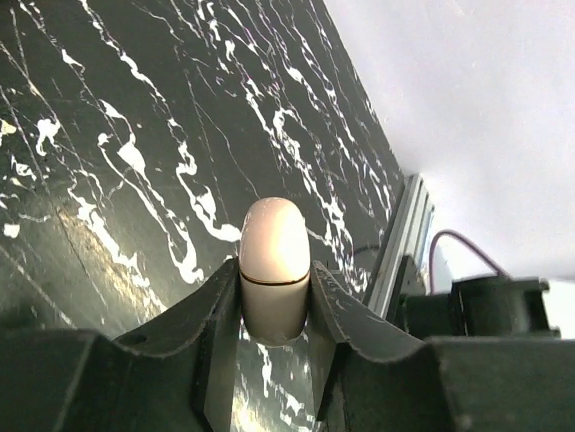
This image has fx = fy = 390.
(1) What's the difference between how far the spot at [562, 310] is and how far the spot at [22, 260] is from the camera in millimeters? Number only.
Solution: 216
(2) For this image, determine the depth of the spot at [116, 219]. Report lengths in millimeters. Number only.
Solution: 214
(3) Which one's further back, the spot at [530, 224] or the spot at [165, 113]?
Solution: spot at [530, 224]
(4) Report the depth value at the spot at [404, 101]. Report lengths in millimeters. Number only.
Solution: 643
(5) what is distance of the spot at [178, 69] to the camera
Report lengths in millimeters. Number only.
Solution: 281
